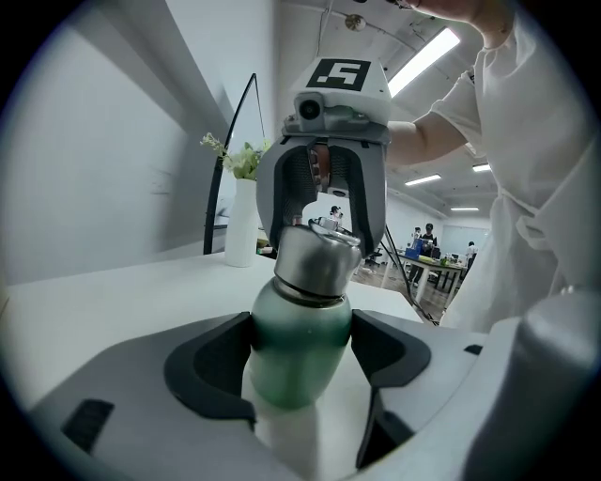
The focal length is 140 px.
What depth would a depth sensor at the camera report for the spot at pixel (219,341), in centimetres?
Somewhere near 6.0 cm.

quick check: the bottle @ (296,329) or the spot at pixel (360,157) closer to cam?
Pretty sure it's the bottle @ (296,329).

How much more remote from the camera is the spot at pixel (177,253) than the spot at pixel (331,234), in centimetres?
Around 66.8 cm, I think.

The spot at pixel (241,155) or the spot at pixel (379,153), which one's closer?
The spot at pixel (379,153) is closest.

